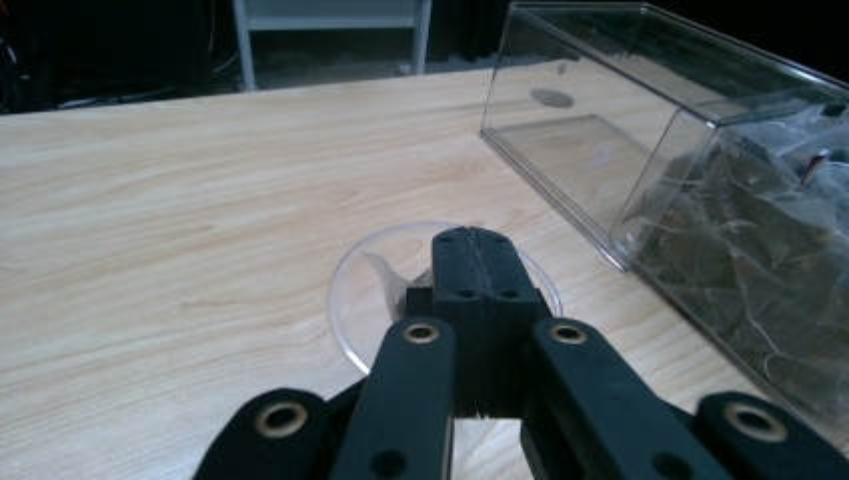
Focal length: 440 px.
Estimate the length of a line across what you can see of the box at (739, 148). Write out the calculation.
Physical span: about 18.6 cm
Endpoints: (638, 271), (806, 69)
Span in the image = sqrt((806 - 638)^2 + (271 - 69)^2) = 263 px
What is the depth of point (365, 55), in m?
2.12
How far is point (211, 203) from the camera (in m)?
0.28
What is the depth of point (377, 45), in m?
2.11
